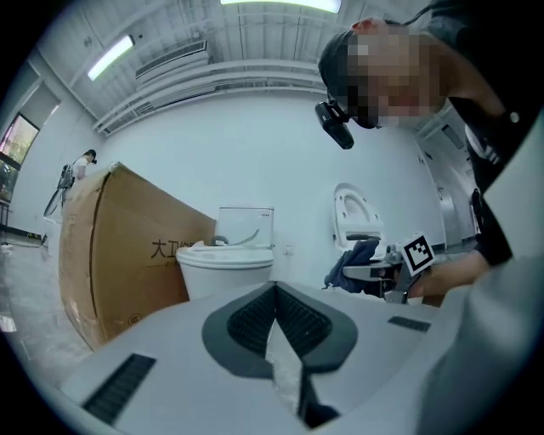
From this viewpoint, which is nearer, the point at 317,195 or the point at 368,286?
the point at 368,286

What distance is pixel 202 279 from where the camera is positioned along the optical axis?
30.5 centimetres

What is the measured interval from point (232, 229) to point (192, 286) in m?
0.453

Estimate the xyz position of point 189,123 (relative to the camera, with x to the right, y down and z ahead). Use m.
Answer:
(-1.053, -1.215, 1.268)

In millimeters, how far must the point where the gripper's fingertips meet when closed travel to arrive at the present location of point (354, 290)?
232

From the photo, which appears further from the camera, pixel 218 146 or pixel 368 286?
pixel 218 146

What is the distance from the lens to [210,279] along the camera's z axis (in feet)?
0.993

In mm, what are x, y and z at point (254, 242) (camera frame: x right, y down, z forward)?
(-99, 145, 728)

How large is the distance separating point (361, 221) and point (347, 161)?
0.705 metres

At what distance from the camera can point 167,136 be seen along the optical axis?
122.3cm

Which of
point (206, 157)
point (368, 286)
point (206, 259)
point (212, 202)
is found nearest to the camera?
point (368, 286)

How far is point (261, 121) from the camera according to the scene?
126.2cm

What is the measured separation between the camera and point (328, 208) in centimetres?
102.9

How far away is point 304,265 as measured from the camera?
36.45 inches

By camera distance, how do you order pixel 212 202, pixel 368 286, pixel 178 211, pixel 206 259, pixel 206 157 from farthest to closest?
pixel 206 157, pixel 212 202, pixel 178 211, pixel 206 259, pixel 368 286

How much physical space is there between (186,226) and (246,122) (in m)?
1.317

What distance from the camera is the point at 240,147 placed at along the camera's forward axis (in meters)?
1.159

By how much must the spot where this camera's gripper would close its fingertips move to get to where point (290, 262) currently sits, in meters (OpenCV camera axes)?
(0.131, 0.289, 0.819)

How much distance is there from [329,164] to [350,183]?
0.273m

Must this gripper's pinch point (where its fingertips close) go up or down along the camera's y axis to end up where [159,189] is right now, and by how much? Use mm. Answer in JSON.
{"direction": "up", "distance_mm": 162}

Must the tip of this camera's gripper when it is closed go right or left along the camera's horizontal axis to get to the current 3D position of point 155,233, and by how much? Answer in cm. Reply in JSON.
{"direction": "left", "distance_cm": 44.8}

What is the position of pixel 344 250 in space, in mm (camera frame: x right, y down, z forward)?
(450, 202, 718)

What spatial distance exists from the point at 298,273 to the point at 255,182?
822 mm

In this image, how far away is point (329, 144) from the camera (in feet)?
3.937

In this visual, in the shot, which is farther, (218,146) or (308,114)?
(308,114)

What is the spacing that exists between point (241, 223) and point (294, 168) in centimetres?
70.4

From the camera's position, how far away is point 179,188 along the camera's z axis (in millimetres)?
1050
